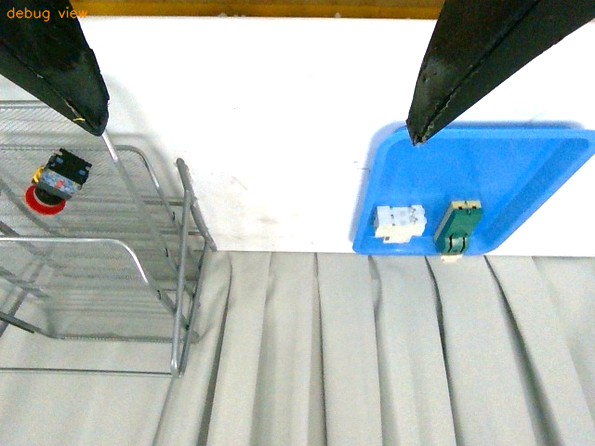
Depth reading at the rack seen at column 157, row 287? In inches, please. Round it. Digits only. 17
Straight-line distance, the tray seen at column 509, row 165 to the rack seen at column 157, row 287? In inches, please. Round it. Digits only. 20
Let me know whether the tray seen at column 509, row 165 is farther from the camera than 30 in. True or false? False
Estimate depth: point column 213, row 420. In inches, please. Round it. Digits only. 22
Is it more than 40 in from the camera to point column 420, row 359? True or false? False
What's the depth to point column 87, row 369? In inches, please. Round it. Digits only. 24
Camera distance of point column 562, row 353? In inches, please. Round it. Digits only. 24
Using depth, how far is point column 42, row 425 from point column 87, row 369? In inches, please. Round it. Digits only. 4
